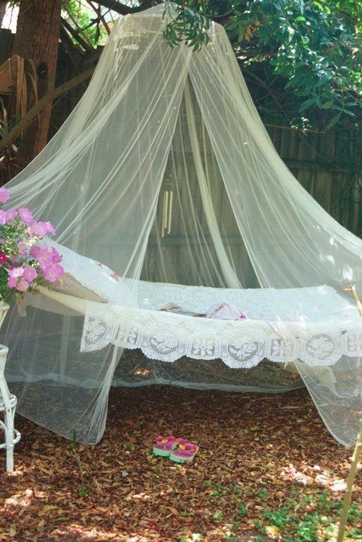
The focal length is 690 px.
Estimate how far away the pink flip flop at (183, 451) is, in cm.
312.1
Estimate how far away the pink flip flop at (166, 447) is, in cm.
318.2
